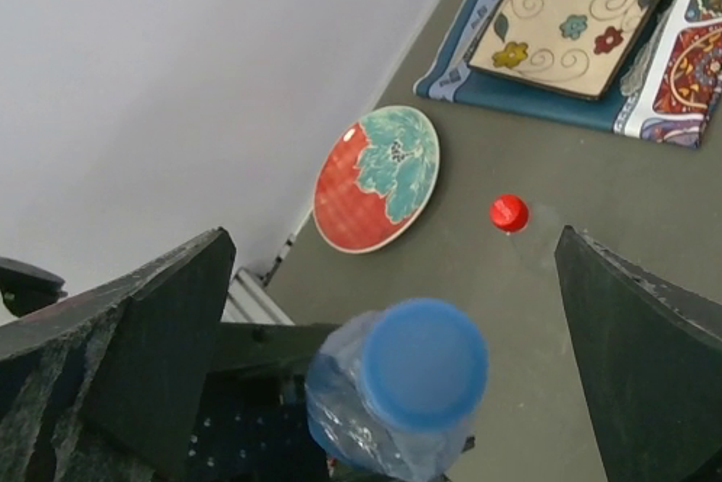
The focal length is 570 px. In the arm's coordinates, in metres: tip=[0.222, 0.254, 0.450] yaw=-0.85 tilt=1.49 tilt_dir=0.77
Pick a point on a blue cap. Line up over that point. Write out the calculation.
Blue cap: pixel (426, 357)
Spot straight below the gripper: (716, 445)
Offset right in the picture ≈ 0.004 m
Offset up in the picture ≈ -0.029 m (measured parallel to the ground, though from here the point appears above the landing spot)
Picture right, in the arm's axes = (cos(yaw), sin(yaw)) = (cos(-0.85), sin(-0.85)) = (0.660, -0.751)
Picture up, in the arm's axes = (-sin(yaw), cos(yaw)) = (0.751, 0.660)
Move = offset right * picture right + offset up * picture up = 0.004 * (0.660, -0.751) + (-0.029) * (0.751, 0.660) = (-0.019, -0.022) m
Target = tip + move = (0.222, 0.254) + (-0.019, -0.022) = (0.203, 0.232) m
Length of the move = sqrt((-0.019)^2 + (-0.022)^2) = 0.029 m
Lined up already (within 0.02 m)? 0.029 >= 0.02, so no
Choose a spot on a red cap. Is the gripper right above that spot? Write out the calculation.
Red cap: pixel (506, 212)
Spot straight below the gripper: (716, 445)
Offset right in the picture ≈ -0.084 m
Offset up in the picture ≈ 0.162 m
Picture right, in the arm's axes = (cos(yaw), sin(yaw)) = (cos(-0.85), sin(-0.85)) = (0.660, -0.751)
Picture up, in the arm's axes = (-sin(yaw), cos(yaw)) = (0.751, 0.660)
Move = offset right * picture right + offset up * picture up = -0.084 * (0.660, -0.751) + 0.162 * (0.751, 0.660) = (0.066, 0.170) m
Target = tip + move = (0.222, 0.254) + (0.066, 0.170) = (0.288, 0.424) m
Length of the move = sqrt(0.066^2 + 0.170^2) = 0.182 m
Lined up (within 0.02 m)? 0.182 >= 0.02, so no
